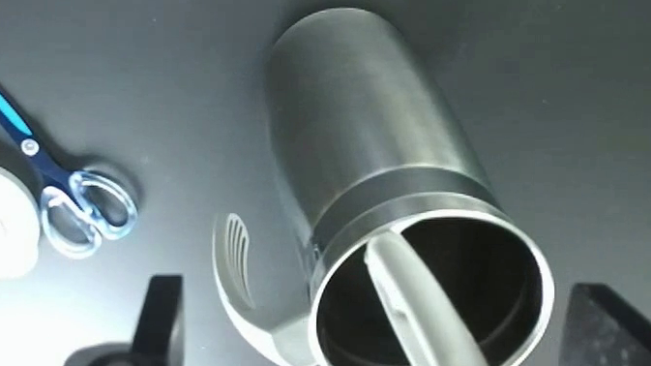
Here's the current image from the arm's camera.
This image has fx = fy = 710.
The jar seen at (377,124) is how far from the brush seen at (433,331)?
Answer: 4.9in.
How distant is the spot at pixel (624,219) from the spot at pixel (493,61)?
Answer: 6.5in.
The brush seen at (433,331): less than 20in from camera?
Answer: Yes.
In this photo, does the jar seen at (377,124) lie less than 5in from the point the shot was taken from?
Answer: No.
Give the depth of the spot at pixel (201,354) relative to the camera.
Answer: 21.5in.
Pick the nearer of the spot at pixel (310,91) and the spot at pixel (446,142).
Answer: The spot at pixel (446,142).
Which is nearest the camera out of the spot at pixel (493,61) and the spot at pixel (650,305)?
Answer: The spot at pixel (493,61).
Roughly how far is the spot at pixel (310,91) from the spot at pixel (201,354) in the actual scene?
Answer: 11.3in.
